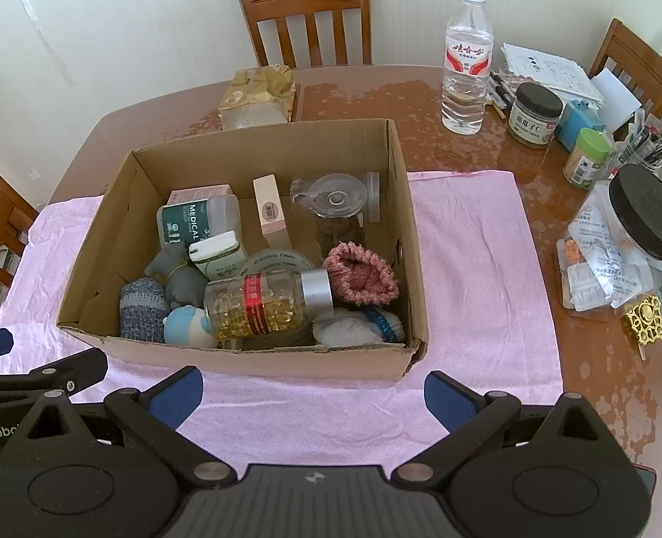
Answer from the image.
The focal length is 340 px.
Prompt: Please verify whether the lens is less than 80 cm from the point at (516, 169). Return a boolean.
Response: true

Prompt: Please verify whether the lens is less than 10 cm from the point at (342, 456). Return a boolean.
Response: false

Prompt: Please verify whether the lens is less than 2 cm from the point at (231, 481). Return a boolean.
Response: false

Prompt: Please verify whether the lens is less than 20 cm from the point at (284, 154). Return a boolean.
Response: false

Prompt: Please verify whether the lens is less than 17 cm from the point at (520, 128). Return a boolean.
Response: false

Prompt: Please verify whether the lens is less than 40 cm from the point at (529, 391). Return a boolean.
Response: true

